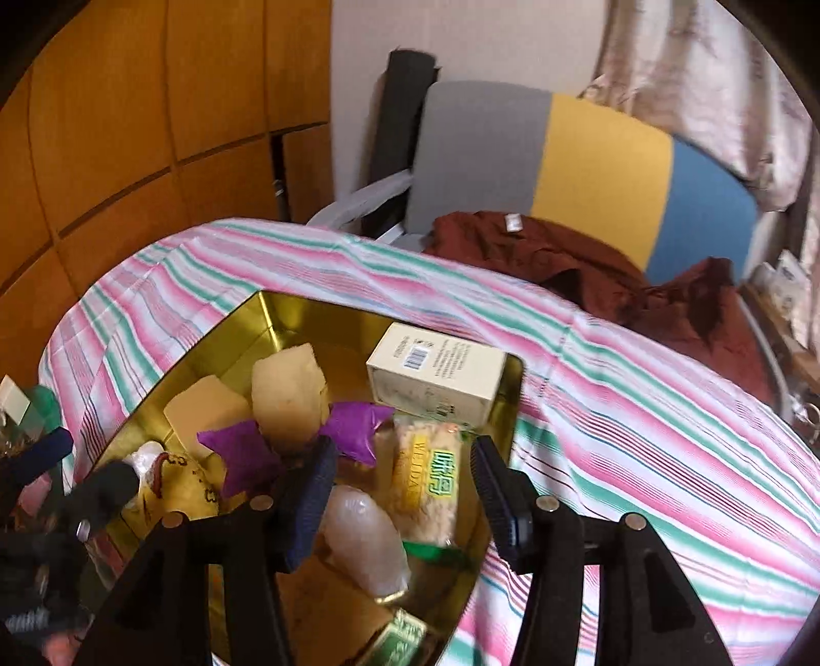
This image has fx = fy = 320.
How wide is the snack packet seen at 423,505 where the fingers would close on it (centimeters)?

4.1 centimeters

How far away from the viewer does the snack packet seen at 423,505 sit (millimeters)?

177 millimeters

